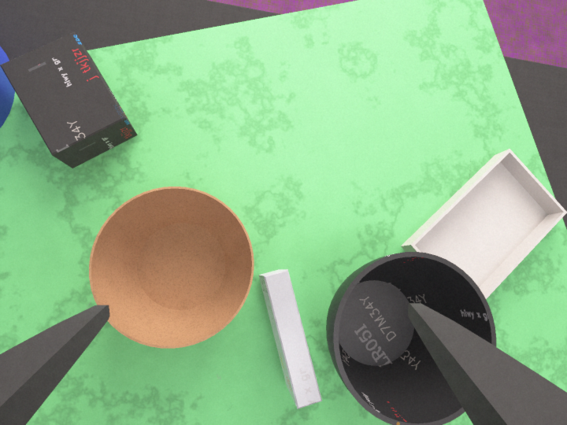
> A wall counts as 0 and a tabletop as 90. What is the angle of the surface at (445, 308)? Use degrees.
14°
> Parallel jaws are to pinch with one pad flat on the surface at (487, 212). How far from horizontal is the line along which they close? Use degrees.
90°
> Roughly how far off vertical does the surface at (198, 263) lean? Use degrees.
90°
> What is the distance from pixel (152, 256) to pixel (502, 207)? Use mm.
251 millimeters
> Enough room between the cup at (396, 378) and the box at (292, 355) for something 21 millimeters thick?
no
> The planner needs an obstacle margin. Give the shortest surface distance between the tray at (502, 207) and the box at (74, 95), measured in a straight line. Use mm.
197 millimeters
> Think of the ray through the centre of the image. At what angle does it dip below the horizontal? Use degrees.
79°
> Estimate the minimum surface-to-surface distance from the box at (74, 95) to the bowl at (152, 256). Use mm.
48 millimeters
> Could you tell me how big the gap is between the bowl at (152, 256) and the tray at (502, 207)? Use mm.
109 millimeters
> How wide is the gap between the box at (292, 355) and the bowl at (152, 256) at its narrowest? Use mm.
6 millimeters
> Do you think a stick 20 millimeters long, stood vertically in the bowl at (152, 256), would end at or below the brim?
yes
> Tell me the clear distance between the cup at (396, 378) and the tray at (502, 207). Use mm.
14 millimeters
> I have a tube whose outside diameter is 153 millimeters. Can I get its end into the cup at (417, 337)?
no
